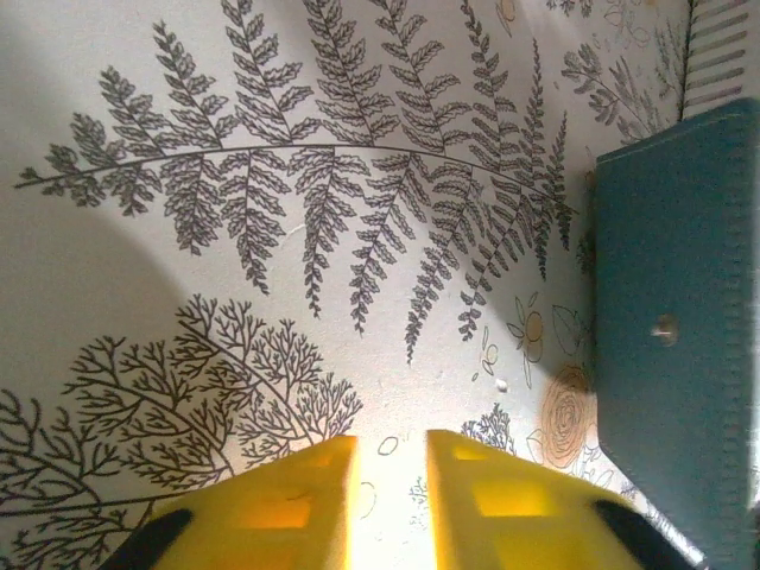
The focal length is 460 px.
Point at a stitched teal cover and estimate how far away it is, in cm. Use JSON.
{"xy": [677, 192], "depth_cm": 12.0}
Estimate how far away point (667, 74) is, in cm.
23.4
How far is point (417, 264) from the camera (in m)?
0.116
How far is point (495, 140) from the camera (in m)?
0.137
